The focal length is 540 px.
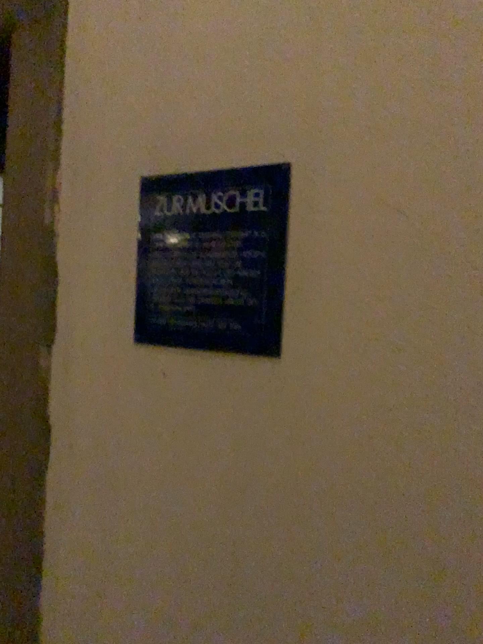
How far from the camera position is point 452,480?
652mm

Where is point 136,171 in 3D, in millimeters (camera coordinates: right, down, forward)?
(-177, -244, 918)

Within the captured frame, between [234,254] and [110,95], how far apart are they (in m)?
0.39

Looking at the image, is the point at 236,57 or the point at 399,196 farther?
the point at 236,57

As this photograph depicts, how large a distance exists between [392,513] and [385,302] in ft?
0.88

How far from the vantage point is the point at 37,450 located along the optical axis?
1055mm

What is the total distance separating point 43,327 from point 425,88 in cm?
77

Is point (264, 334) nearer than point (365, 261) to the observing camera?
No

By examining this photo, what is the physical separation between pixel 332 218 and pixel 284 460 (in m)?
0.35

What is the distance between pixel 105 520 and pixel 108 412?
189mm

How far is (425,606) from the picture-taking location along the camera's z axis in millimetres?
671

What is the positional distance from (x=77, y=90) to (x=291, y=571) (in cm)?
89

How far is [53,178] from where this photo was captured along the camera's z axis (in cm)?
103

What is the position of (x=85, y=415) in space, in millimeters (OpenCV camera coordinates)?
(-278, 180, 973)

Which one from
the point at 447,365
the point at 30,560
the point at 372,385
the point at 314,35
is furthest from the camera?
the point at 30,560

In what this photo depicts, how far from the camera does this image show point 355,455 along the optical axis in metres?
0.72

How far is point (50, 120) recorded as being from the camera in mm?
1062

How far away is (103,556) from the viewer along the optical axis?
0.95 metres

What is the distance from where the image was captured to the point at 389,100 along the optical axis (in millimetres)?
702

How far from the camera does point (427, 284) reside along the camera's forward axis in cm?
68

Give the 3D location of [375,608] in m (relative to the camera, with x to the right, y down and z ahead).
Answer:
(0.17, 0.38, 0.70)

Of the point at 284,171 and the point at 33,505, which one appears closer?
the point at 284,171

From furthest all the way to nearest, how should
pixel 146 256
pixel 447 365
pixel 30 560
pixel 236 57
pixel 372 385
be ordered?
1. pixel 30 560
2. pixel 146 256
3. pixel 236 57
4. pixel 372 385
5. pixel 447 365
